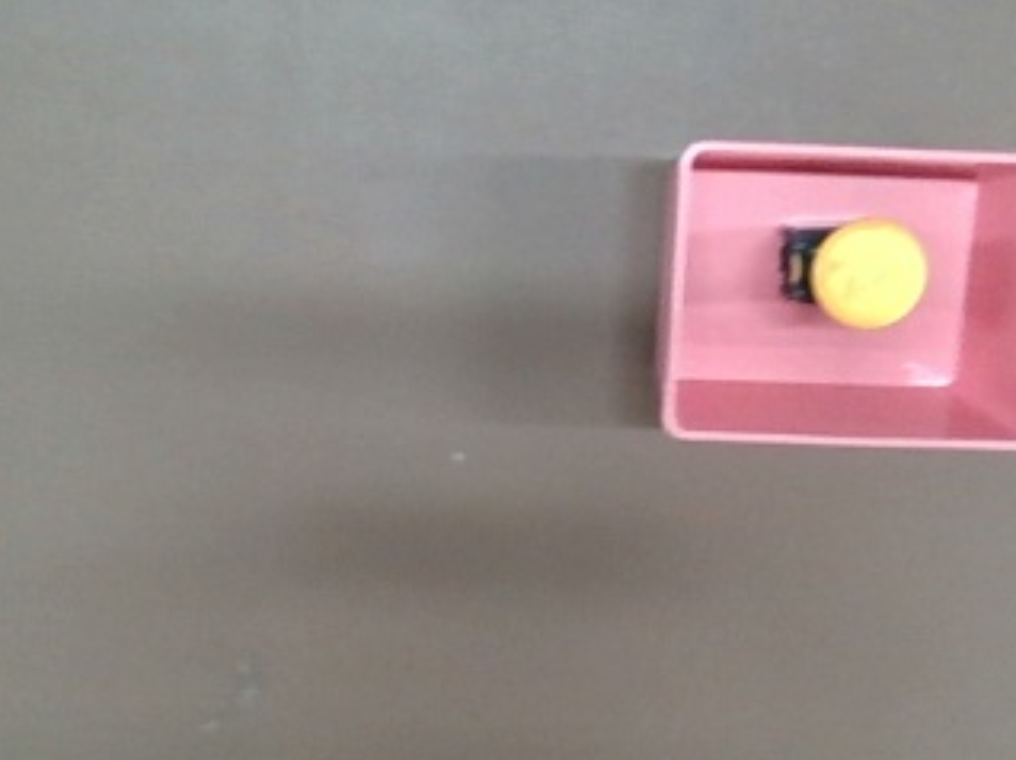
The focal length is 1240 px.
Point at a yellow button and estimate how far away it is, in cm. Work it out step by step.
Pixel: (867, 279)
Edges: (813, 273), (924, 273)
Apparent size = 924 − 813 = 111 px
Real size ≈ 3.8 cm
Depth = focal length × real size / apparent size = 1240 × 3.8 / 111 = 42.5 cm
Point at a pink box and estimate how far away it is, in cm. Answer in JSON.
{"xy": [755, 368], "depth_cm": 52.4}
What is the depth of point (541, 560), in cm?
54.4
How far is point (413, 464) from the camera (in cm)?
53.4
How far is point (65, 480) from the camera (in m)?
0.534
